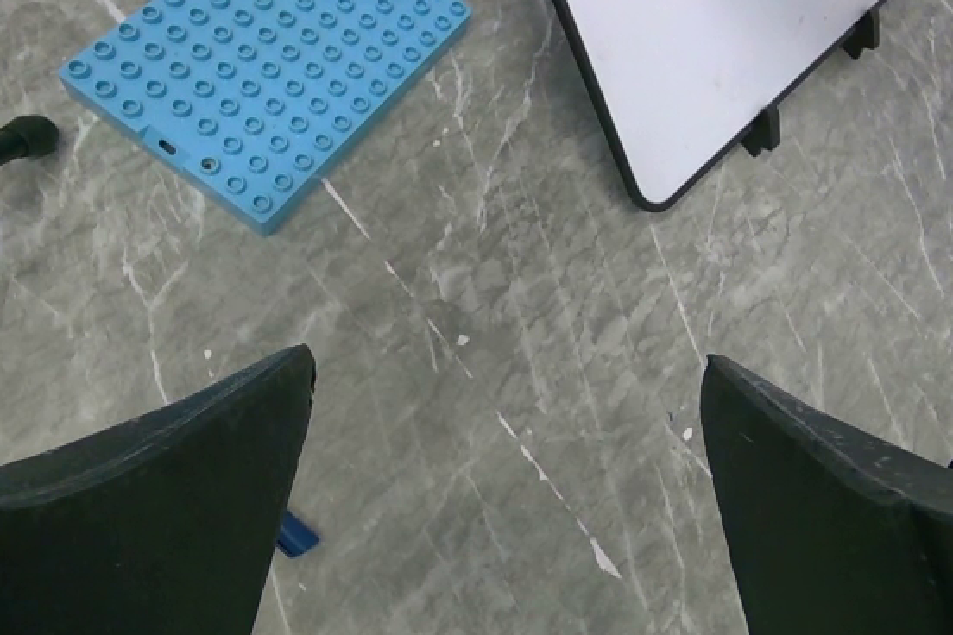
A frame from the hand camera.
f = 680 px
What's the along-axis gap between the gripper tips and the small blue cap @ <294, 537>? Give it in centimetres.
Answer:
2.6cm
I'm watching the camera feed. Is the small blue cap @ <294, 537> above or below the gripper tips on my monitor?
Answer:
Below
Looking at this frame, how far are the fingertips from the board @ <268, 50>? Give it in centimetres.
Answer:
30.1cm
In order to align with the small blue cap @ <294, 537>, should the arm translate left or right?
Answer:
Left
